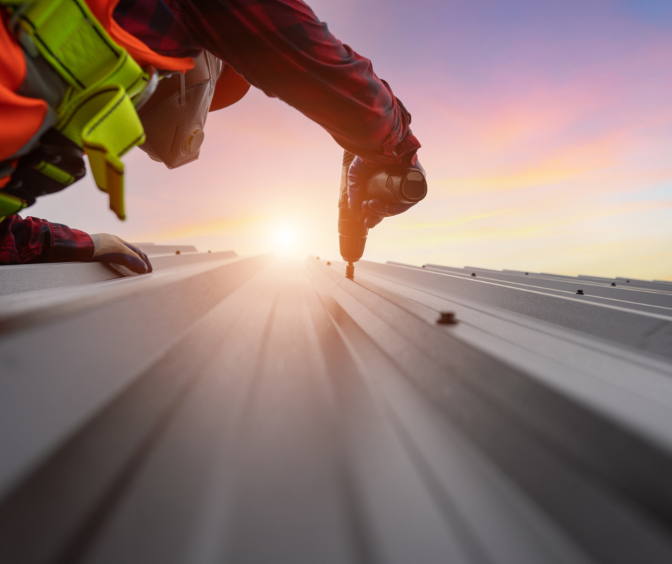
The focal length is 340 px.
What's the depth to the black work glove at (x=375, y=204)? 574 millimetres
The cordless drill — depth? 546 millimetres
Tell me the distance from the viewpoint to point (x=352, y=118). 399 millimetres
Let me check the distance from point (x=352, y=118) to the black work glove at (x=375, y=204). 191 millimetres
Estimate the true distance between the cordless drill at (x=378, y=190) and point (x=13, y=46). 426 millimetres
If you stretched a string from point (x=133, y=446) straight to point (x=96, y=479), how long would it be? 24 millimetres
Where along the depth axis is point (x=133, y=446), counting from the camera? 227 millimetres
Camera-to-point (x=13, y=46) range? 249 millimetres
